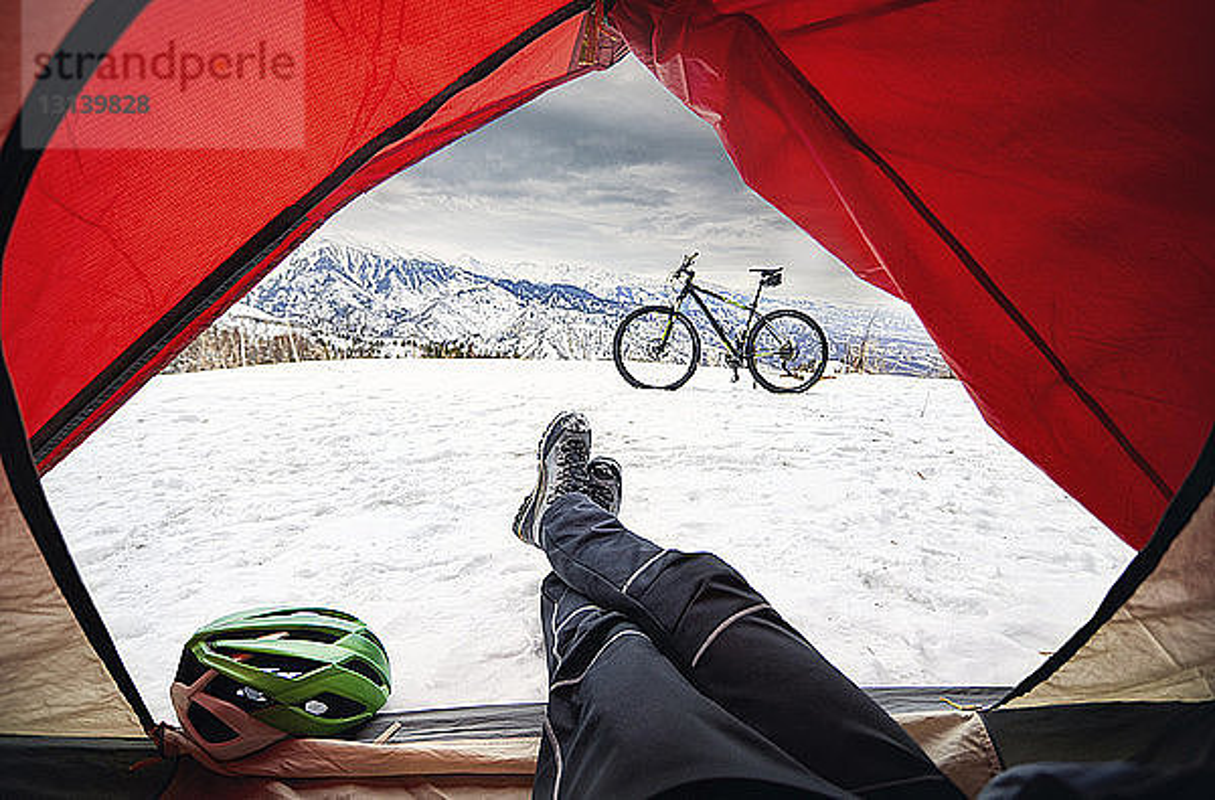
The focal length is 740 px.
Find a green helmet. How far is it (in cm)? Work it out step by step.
Location: (278, 677)
Edges: (173, 697), (387, 659)
Span in the image = sqrt((387 - 173)^2 + (697 - 659)^2) = 217 px
Real span ≈ 27.9 cm
Distance = focal length * real span / span in the image = 740 * 27.9 / 217 = 95.1 cm
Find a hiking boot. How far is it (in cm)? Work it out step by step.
Location: (555, 472)
Edges: (525, 539), (582, 416)
Span in the image = sqrt((582 - 525)^2 + (539 - 416)^2) = 136 px
Real span ≈ 27.1 cm
Distance = focal length * real span / span in the image = 740 * 27.1 / 136 = 147.5 cm
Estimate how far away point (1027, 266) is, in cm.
95.7
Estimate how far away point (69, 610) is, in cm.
77.5
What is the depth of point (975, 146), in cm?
94.8
